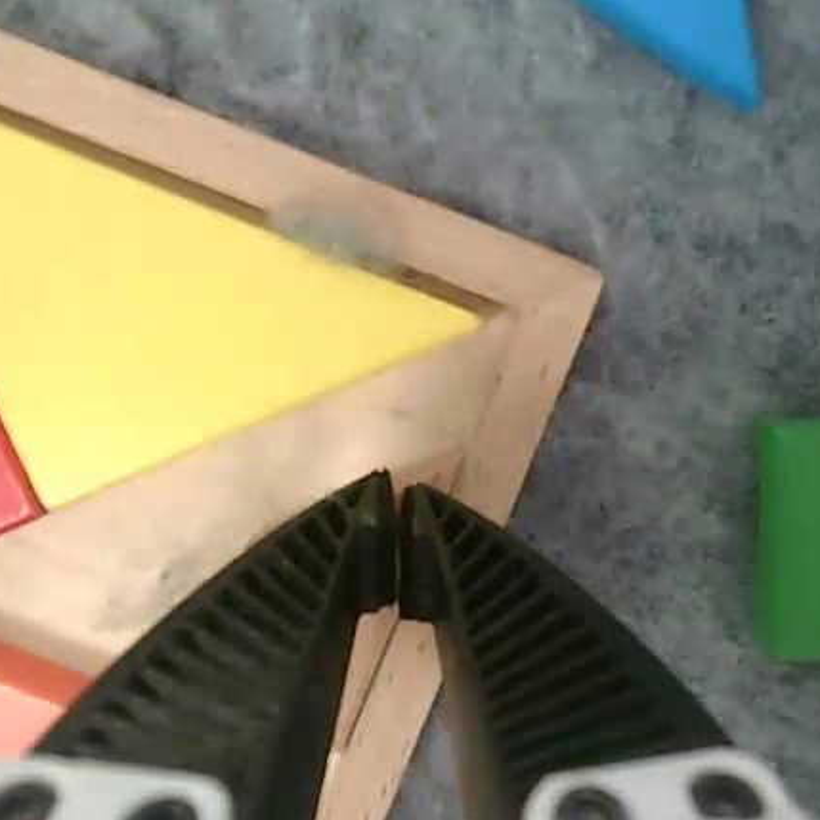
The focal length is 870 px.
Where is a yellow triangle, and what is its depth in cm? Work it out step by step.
Pixel: (134, 322)
Edges: (36, 485), (163, 186)
Size in pixels = √((163 - 36)² + (485 - 186)²) = 325 px
Physical size ≈ 4.8 cm
Depth = focal length · physical size / size in pixels = 870 · 4.8 / 325 = 12.8 cm
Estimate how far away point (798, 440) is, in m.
0.123
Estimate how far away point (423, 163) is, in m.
0.129
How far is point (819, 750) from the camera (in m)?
0.136
